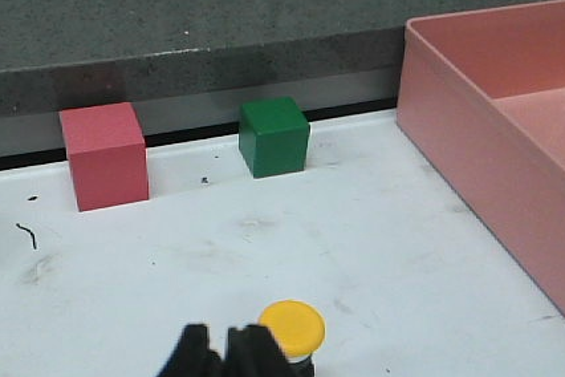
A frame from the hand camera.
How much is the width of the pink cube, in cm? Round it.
6cm.
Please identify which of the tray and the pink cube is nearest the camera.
The tray.
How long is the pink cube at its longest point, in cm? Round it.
8cm.
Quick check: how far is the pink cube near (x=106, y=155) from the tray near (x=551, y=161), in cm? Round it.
32cm.
